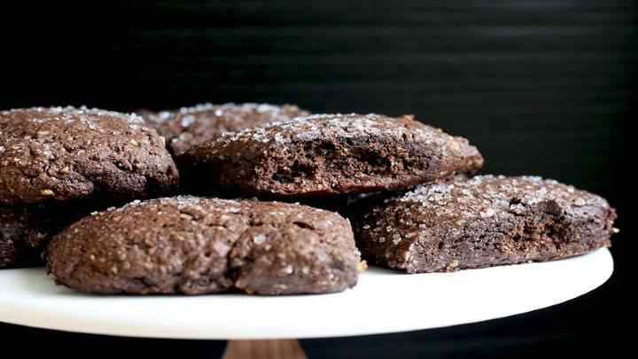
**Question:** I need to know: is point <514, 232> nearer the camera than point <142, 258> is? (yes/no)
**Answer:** No

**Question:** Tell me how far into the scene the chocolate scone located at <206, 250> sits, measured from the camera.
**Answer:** 31.7 centimeters

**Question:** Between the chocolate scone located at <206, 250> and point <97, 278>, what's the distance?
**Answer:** 3.1 centimeters

